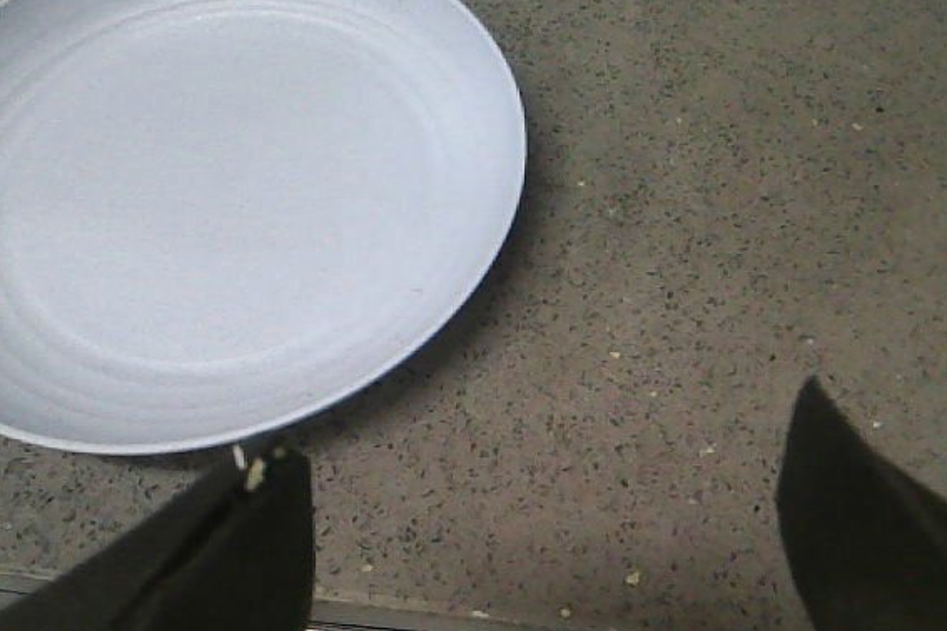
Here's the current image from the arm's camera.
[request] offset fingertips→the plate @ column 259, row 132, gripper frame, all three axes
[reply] 111 mm left; 2 mm up; 230 mm forward
